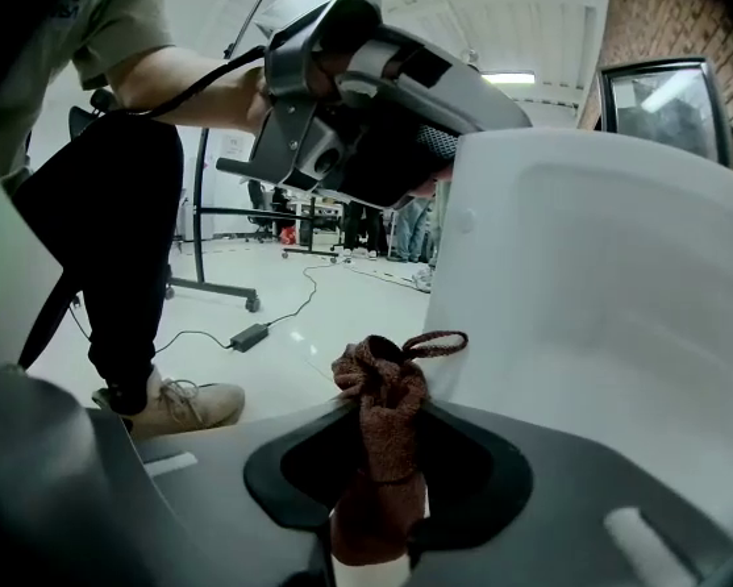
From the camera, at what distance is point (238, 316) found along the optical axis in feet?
2.266

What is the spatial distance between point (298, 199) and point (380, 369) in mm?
3698

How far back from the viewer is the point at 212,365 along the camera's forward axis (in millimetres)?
432

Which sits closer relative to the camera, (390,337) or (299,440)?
(299,440)

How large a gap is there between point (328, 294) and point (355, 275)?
0.463 m

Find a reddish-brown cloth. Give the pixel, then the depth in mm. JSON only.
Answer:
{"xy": [386, 377], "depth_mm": 97}

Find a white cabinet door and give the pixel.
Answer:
(624, 300)

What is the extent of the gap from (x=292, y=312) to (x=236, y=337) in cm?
27.8

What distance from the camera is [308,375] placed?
455mm

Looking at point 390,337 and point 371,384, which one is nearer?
point 371,384

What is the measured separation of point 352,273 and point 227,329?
3.322ft

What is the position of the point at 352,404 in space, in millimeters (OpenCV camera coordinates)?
(-8, 58, 95)

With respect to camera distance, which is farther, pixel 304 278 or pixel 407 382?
pixel 304 278

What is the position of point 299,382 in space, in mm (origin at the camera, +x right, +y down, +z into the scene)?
(-159, 205, 431)

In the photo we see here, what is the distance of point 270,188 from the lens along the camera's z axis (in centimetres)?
313.6

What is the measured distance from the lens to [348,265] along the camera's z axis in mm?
1783

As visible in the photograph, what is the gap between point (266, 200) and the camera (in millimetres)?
3059

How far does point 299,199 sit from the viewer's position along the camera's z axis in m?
3.167

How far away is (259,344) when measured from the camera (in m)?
0.550
